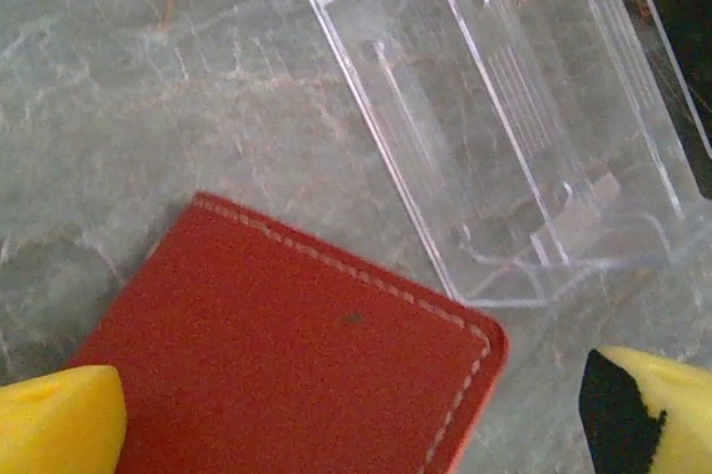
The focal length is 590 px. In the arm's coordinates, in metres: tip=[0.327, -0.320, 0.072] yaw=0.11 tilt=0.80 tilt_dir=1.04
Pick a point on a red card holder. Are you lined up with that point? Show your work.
Red card holder: pixel (293, 370)
Going straight down, the gripper lands at: (350, 379)
Offset right in the picture: about -0.007 m
Offset up in the picture: about 0.001 m
Picture right, in the arm's axes = (cos(yaw), sin(yaw)) = (cos(0.11), sin(0.11)) = (0.994, 0.110)
Picture up, in the arm's axes = (-sin(yaw), cos(yaw)) = (-0.110, 0.994)
Move = offset right * picture right + offset up * picture up = -0.007 * (0.994, 0.110) + 0.001 * (-0.110, 0.994) = (-0.007, 0.000) m
Target = tip + move = (0.327, -0.320) + (-0.007, 0.000) = (0.320, -0.320) m
Distance to move = sqrt((-0.007)^2 + 0.000^2) = 0.007 m
Lined up (within 0.02 m)? 0.007 < 0.02, so yes
